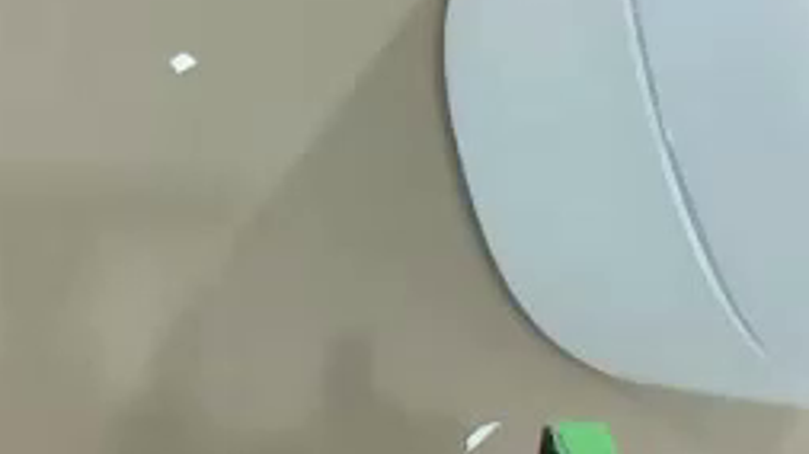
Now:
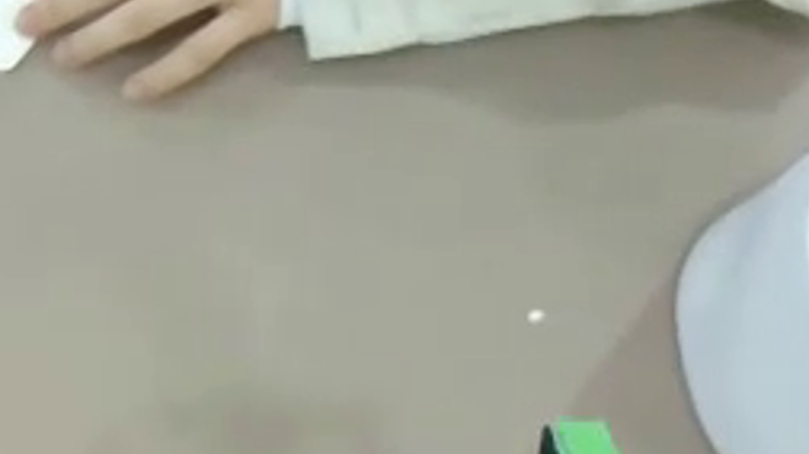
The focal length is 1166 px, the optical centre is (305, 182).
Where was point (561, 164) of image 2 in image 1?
out of view
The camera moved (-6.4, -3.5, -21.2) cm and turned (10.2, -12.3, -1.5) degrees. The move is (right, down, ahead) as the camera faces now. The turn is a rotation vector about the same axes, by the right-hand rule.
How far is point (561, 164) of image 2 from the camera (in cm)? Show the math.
Match in image 1: out of view, so can't triangulate
Estimated depth ≈ 48.7 cm
